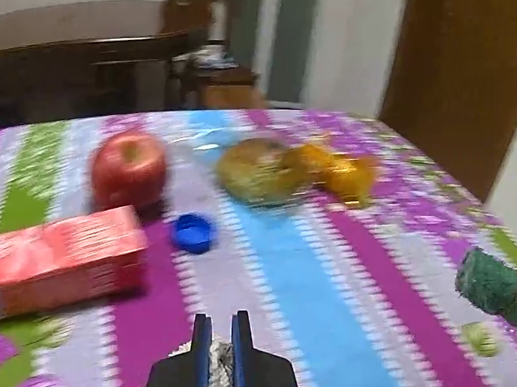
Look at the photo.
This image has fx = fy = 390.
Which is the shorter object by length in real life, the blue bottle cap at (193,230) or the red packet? The blue bottle cap.
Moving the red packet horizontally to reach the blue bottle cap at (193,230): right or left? Right.
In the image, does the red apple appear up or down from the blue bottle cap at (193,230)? Up.
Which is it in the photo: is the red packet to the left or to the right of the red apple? Left.
